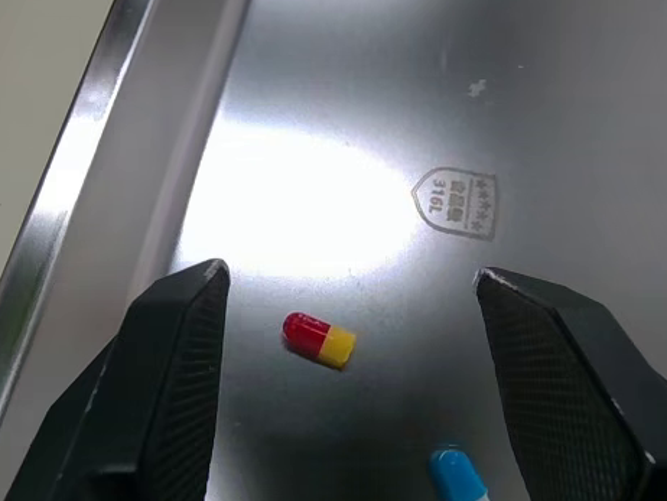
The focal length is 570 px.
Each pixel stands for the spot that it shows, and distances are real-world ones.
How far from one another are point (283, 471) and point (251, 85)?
106 mm

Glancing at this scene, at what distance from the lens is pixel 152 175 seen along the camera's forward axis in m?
0.145

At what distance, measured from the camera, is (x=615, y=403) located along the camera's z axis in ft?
0.205

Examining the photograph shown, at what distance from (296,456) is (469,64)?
0.407 ft

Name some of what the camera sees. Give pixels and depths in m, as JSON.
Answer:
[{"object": "red-yellow capsule", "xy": [319, 340], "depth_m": 0.136}, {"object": "blue-white capsule", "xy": [462, 498], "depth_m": 0.128}]

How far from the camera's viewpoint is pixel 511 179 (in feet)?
0.530

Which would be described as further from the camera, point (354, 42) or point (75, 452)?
point (354, 42)

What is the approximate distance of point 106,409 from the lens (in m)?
0.062

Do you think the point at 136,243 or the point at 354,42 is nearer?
the point at 136,243

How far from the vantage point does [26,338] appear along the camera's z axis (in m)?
0.115

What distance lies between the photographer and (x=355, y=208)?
155 millimetres

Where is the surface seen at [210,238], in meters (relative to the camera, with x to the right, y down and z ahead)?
(-0.033, -0.003, 0.148)

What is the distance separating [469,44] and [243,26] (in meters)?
0.071

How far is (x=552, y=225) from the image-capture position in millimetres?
158

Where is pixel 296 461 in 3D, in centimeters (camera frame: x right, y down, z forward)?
(-0.9, 4.9, 13.1)

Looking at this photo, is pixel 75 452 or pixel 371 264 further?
pixel 371 264

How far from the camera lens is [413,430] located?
0.136 m

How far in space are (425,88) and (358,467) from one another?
0.354 feet
